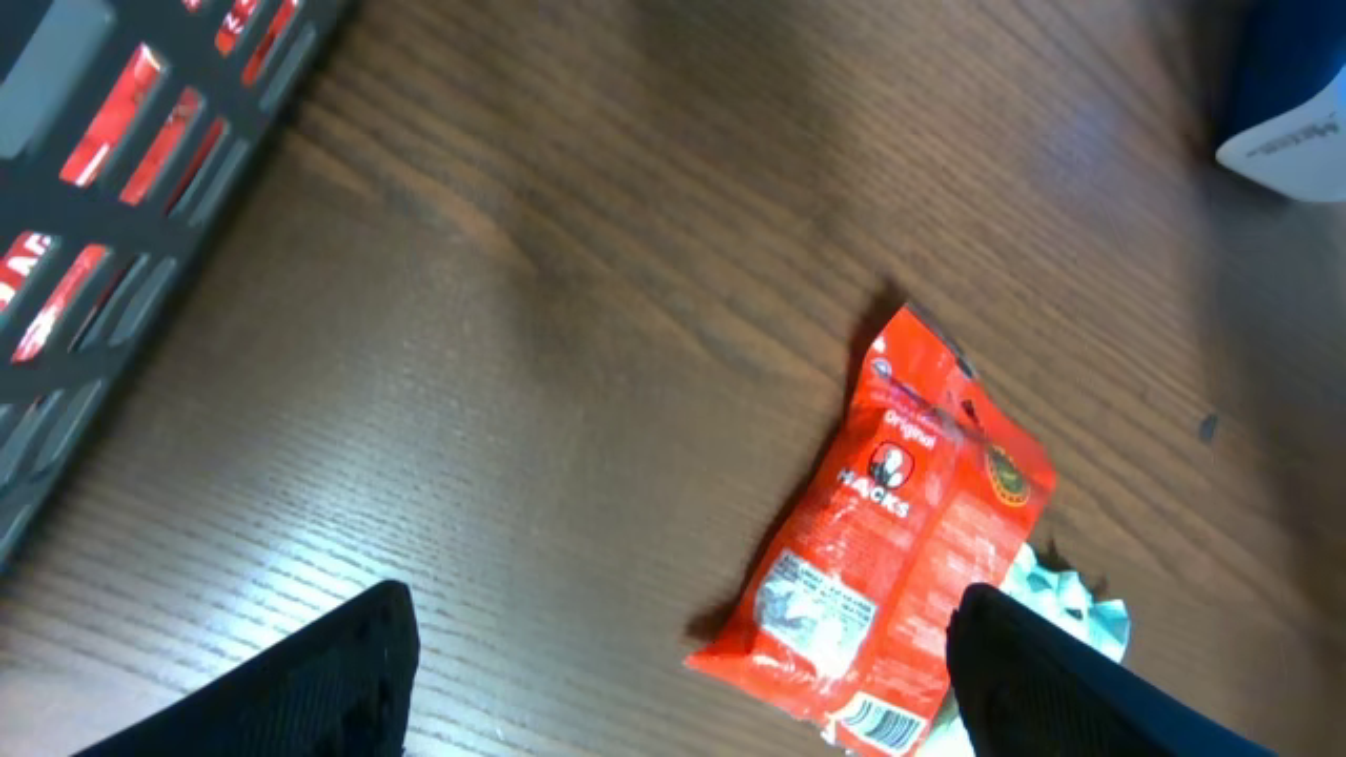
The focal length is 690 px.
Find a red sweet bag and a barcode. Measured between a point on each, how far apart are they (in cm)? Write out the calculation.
Red sweet bag: pixel (913, 516), depth ≈ 26.3 cm
Barcode: pixel (875, 722), depth ≈ 26.9 cm
Difference in the image plane ≈ 8.4 cm
Depth difference = 26.9 − 26.3 = 0.6 cm
Straight-line distance = √(difference in the image plane² + depth difference²) = √(8.4² + 0.6²) = 8.4 cm
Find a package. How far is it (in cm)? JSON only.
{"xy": [137, 80], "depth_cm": 11.4}
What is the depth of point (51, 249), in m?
0.12
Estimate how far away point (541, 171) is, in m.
0.25
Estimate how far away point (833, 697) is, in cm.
26.0
